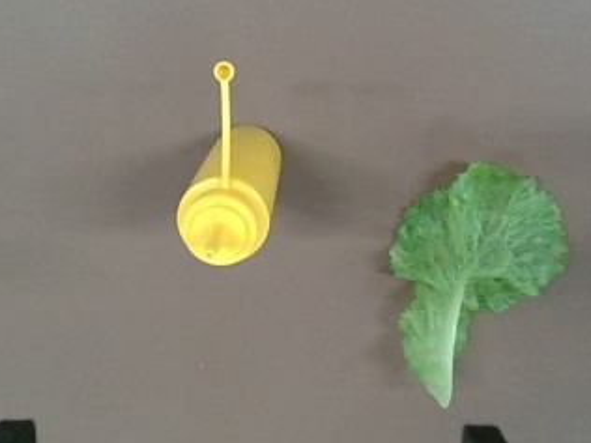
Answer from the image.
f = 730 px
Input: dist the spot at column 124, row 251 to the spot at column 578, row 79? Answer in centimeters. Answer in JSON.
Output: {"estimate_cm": 34.1}
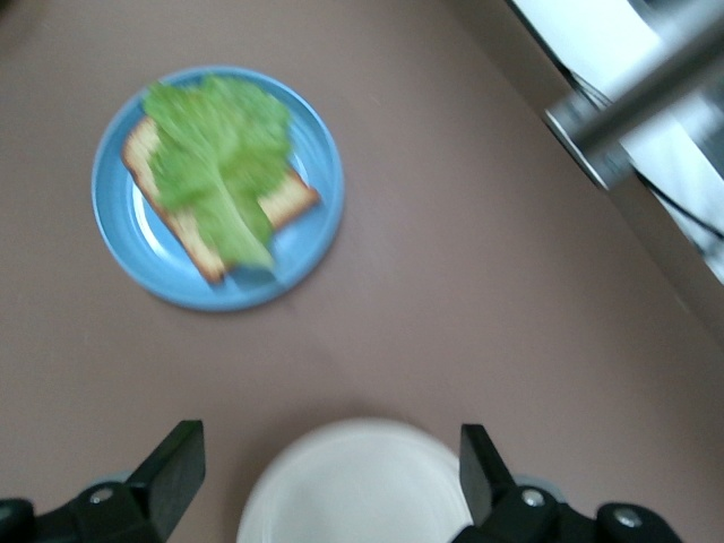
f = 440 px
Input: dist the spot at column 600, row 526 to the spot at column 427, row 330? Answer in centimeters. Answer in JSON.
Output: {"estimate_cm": 26.3}
